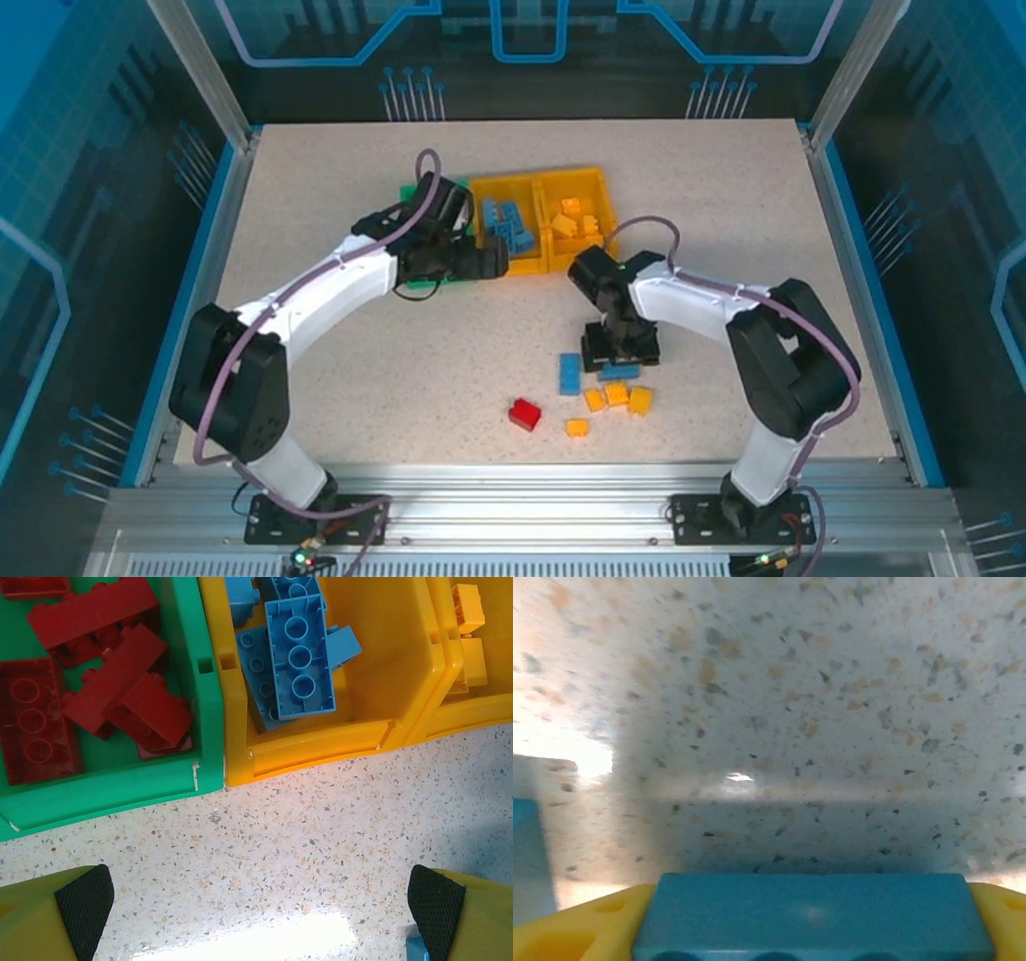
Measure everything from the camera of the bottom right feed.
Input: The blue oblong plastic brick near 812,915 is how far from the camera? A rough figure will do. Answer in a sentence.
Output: The estimated depth of the blue oblong plastic brick near 812,915 from the camera is 81 mm.
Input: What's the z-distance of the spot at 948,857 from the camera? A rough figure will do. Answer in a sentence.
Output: The spot at 948,857 lies at roughly 96 mm from the camera.
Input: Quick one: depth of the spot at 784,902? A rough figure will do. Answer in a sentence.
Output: From the lens, the spot at 784,902 is about 84 mm away.
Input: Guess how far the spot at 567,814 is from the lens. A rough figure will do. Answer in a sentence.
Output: The estimated depth of the spot at 567,814 from the camera is 95 mm.
